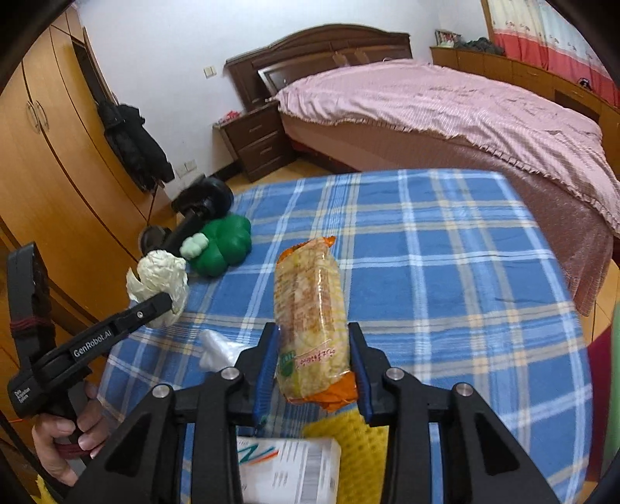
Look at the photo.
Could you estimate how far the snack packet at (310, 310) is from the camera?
approximately 4.3 inches
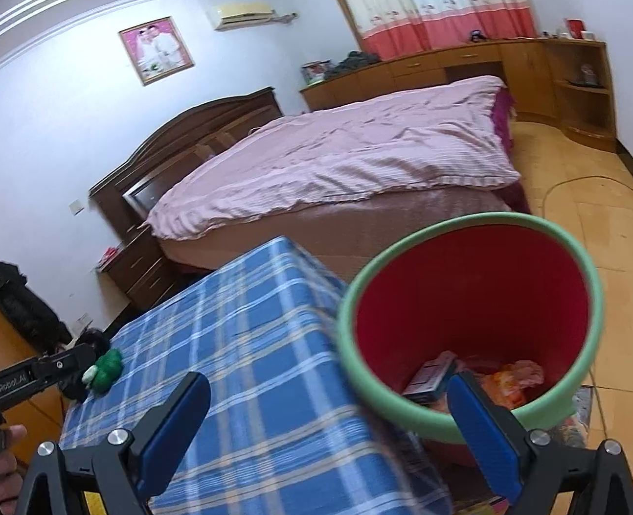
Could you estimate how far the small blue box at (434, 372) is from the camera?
approximately 14.3 inches
